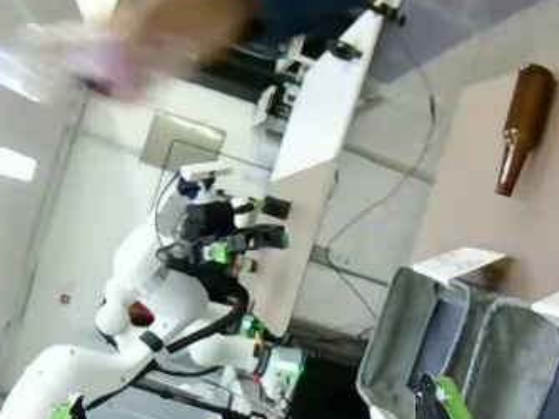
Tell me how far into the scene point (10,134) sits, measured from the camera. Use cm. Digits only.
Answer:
389.3
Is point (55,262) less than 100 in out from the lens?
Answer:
no
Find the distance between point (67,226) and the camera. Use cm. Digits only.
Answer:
569.8
